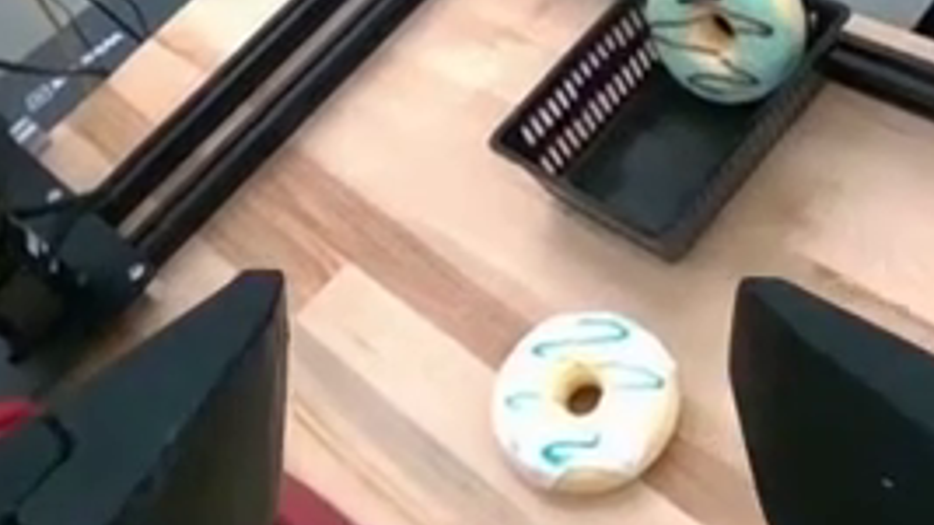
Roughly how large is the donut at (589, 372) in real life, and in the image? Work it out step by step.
True size ≈ 8.5 cm
Edges: (491, 402), (680, 402)
Size in pixels = 680 - 491 = 189 px
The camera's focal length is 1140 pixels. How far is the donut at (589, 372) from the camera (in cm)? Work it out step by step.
Depth = focal length · true size / size in pixels = 1140 · 8.5 / 189 = 51.3 cm
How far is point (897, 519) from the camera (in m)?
0.077
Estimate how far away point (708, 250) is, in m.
0.564
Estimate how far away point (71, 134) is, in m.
0.806
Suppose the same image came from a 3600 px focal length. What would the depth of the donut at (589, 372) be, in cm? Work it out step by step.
Depth = focal length · true size / size in pixels = 3600 · 8.5 / 189 = 161.9 cm
